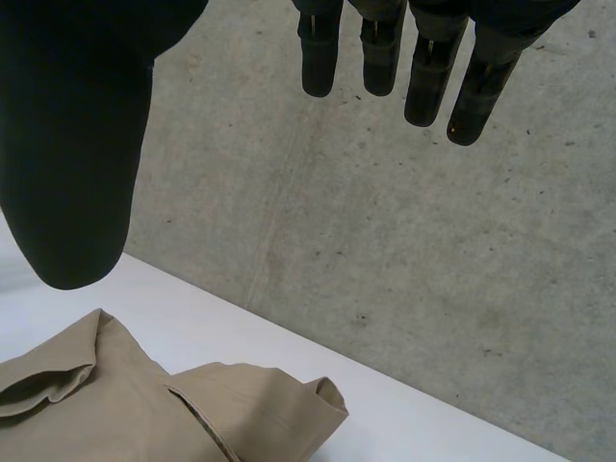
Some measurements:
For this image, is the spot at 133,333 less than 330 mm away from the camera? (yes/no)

No

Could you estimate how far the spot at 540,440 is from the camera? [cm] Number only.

58.5

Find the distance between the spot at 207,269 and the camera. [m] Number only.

0.739

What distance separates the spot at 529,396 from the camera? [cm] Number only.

58.5

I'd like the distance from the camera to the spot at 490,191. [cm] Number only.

58.0

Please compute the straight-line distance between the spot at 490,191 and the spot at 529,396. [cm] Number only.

32.6

